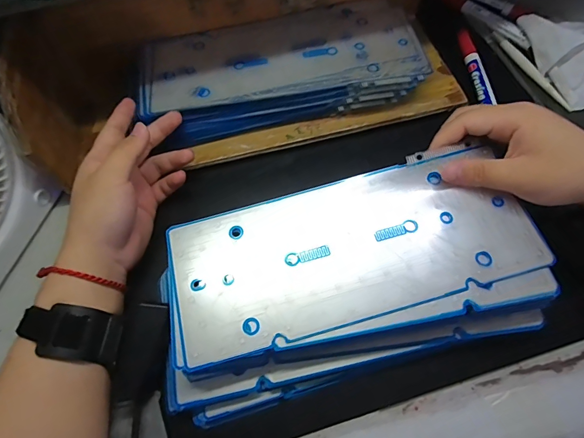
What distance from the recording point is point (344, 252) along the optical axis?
0.286 metres

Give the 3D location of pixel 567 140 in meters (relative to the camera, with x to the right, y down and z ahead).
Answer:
(0.203, -0.058, 0.269)

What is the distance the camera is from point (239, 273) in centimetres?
28.3

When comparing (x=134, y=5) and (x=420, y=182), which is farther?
(x=134, y=5)

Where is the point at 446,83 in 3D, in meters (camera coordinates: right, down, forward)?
(0.173, -0.152, 0.404)

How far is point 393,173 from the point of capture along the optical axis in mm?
305

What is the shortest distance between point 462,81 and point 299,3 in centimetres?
20.7

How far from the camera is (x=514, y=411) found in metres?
0.291

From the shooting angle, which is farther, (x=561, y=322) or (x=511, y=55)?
(x=511, y=55)

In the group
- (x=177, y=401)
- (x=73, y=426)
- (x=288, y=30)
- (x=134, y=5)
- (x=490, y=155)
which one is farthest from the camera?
(x=288, y=30)

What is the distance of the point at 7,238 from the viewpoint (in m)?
0.346

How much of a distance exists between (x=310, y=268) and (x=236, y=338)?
74mm

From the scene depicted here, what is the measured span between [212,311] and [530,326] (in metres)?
0.248

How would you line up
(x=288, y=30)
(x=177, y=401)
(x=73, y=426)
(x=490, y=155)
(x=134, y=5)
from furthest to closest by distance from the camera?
1. (x=288, y=30)
2. (x=134, y=5)
3. (x=490, y=155)
4. (x=177, y=401)
5. (x=73, y=426)

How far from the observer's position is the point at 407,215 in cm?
29.7

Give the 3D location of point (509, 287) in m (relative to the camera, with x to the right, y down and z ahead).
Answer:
(0.159, 0.050, 0.271)

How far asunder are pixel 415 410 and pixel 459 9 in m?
0.474

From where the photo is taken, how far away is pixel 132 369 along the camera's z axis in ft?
0.932

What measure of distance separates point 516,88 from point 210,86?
1.148 feet

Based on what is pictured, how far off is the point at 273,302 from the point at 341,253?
0.064 metres

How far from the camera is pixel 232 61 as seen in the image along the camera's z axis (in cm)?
38.1

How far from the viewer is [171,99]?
1.181ft

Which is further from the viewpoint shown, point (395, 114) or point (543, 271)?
point (395, 114)
